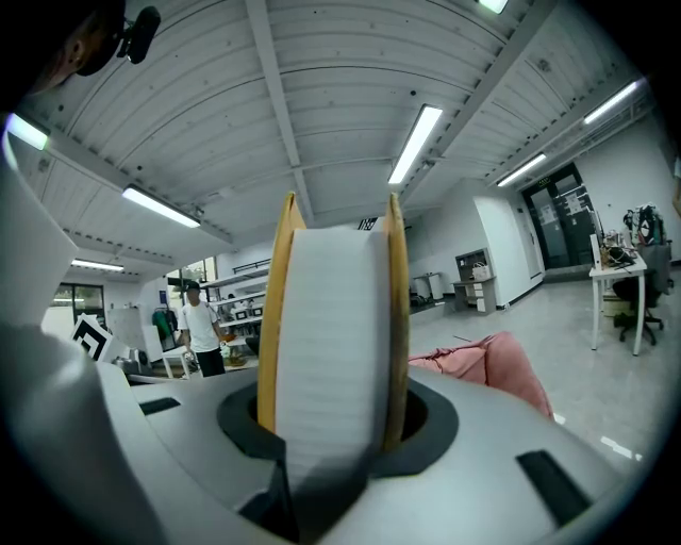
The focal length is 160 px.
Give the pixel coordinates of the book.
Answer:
[332,320]

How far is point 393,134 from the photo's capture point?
5.006 feet

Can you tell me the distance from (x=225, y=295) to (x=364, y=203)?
3491 mm

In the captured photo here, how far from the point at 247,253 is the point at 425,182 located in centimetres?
459.9

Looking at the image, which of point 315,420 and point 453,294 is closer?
point 315,420

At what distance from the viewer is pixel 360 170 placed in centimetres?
214.0

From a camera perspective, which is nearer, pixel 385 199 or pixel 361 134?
pixel 361 134

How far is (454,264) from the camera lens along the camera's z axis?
11.006ft

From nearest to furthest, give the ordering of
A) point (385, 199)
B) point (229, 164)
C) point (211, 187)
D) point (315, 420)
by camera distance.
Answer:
point (315, 420)
point (229, 164)
point (211, 187)
point (385, 199)

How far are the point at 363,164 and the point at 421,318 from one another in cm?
314.9

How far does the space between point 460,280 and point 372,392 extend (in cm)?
428.9

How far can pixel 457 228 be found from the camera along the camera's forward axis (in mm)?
3071

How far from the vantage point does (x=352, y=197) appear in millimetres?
2845

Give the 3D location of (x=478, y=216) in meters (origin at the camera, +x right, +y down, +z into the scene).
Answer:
(2.766, -1.244, 2.501)

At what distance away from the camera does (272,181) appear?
1.93m

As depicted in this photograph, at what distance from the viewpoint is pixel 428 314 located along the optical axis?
3.24m

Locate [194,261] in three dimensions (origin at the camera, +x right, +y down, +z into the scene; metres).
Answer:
(-3.321, -0.401, 2.912)

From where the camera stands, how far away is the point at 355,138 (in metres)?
1.54
